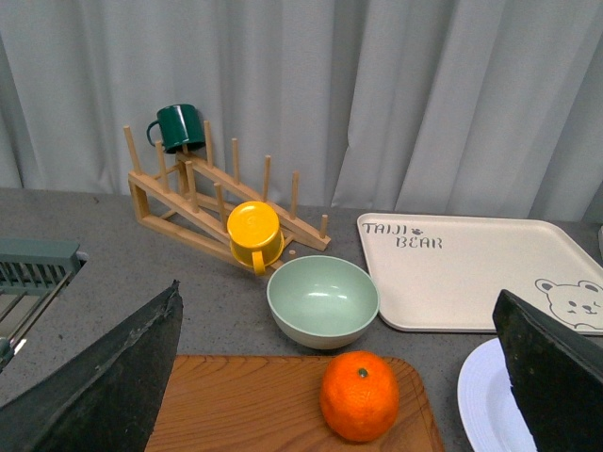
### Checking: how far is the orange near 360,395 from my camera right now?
Close to 325 mm.

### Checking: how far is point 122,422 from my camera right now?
Close to 73 mm.

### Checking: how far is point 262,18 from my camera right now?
Close to 569 mm.

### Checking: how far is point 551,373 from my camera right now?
Close to 79 mm.

